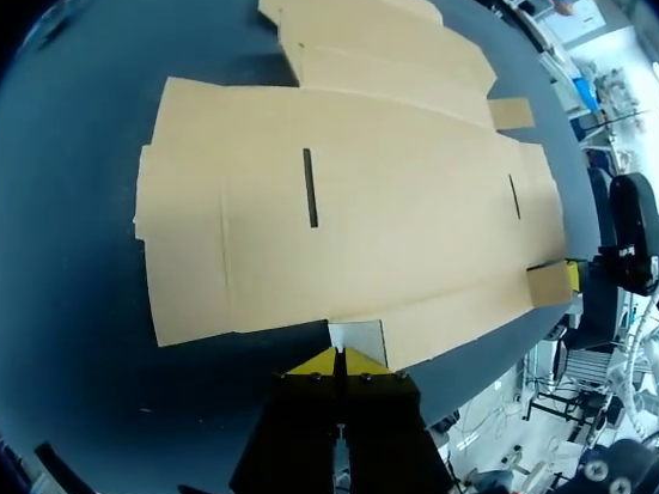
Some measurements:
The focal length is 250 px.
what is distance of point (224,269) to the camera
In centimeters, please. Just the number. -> 11
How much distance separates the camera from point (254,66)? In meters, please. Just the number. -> 0.13
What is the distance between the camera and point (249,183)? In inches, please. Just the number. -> 5
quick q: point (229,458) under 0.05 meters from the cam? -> No.
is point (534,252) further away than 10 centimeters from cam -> Yes.
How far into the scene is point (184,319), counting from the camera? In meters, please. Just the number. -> 0.10
